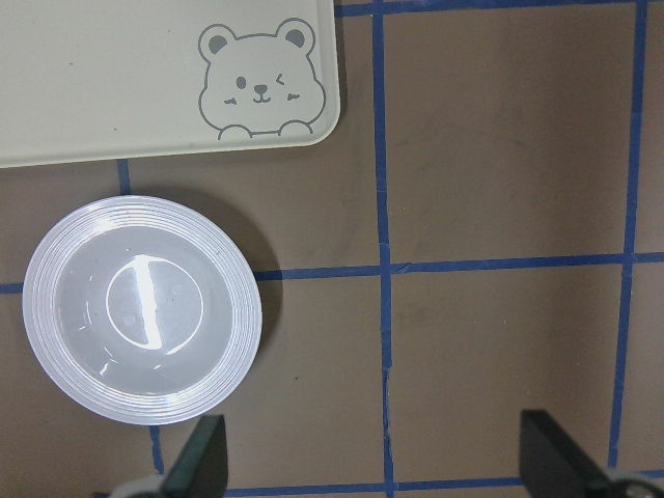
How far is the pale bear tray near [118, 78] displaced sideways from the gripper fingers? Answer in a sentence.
The TCP must translate sideways to align with the pale bear tray near [118, 78], by 20.9 centimetres to the left.
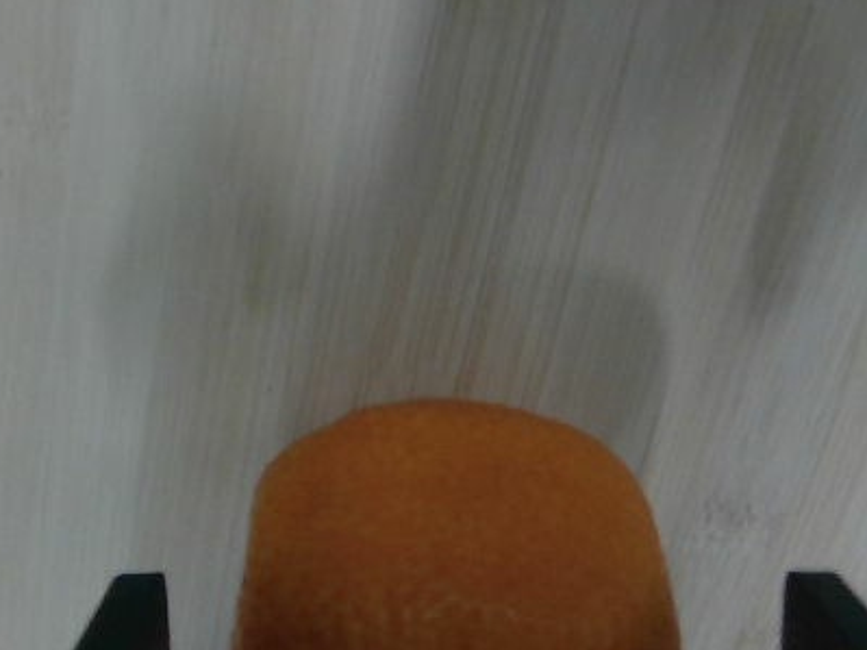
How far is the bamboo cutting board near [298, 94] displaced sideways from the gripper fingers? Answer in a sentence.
The TCP must translate sideways to align with the bamboo cutting board near [298, 94], by 2.7 centimetres to the left.
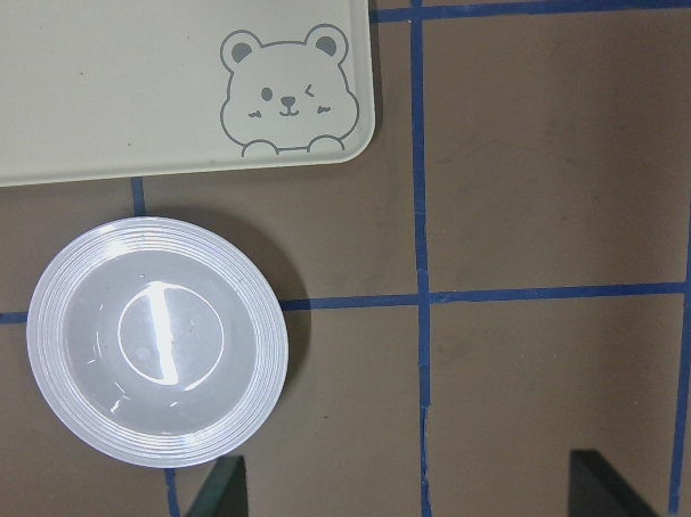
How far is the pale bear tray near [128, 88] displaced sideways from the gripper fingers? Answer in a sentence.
The TCP must translate sideways to align with the pale bear tray near [128, 88], by 21.1 centimetres to the left.
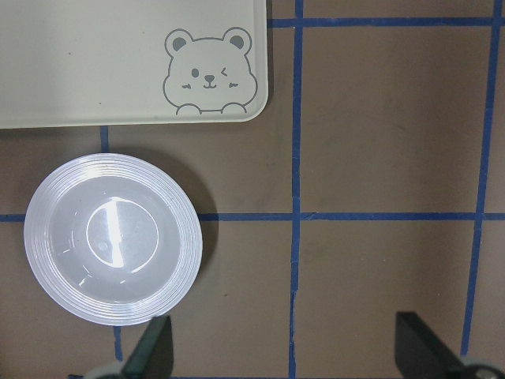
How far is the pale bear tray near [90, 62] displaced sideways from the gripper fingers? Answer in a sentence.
The TCP must translate sideways to align with the pale bear tray near [90, 62], by 21.4 centimetres to the left.
